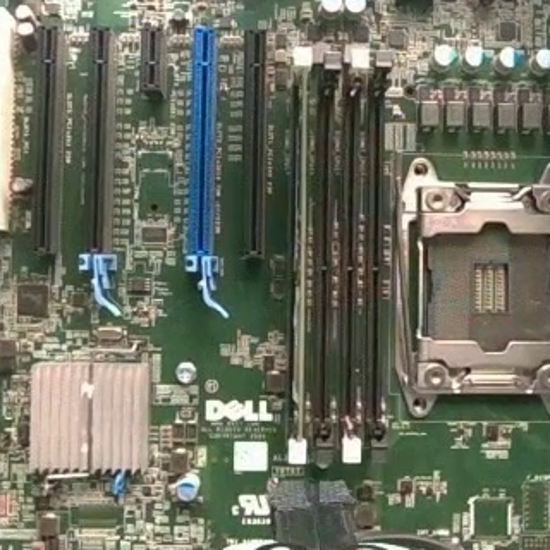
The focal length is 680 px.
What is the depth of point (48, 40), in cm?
26.6
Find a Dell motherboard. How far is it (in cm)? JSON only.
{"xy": [160, 174], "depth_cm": 27.4}
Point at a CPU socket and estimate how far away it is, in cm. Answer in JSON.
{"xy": [483, 281], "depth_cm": 27.3}
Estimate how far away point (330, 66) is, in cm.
25.8
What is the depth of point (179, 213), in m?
0.274
